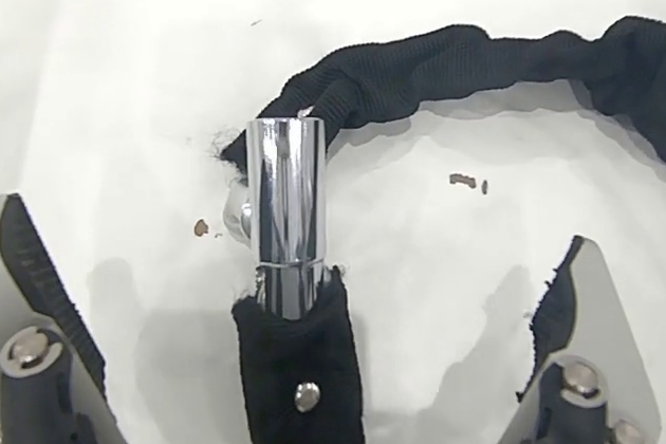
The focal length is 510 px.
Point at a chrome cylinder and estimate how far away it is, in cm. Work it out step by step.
Position in the image: (288, 158)
Edge pixels: (285, 118), (285, 317)
Span in pixels = 317 - 118 = 199 px
Physical span ≈ 4.7 cm
Distance from the camera = focal length × physical span / span in pixels = 510 × 4.7 / 199 = 12.0 cm
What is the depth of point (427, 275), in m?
0.15
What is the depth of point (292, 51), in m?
0.17
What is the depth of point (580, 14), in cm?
17.1
